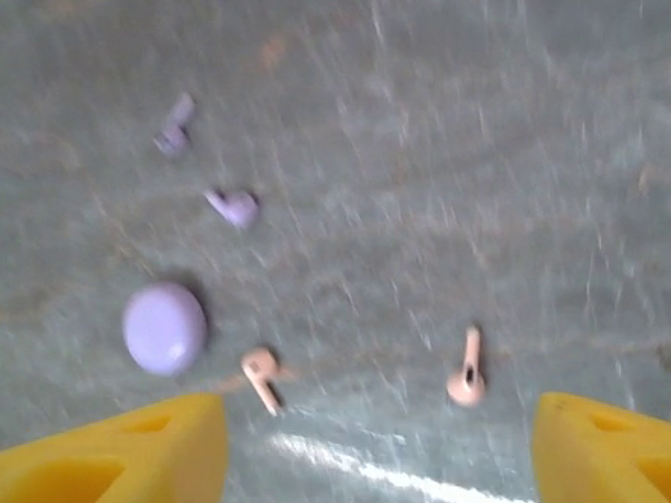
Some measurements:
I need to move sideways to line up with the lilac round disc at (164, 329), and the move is 11.4 centimeters left.
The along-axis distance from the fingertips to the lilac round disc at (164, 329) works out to 18.5 centimeters.
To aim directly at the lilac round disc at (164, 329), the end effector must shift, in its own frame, down.
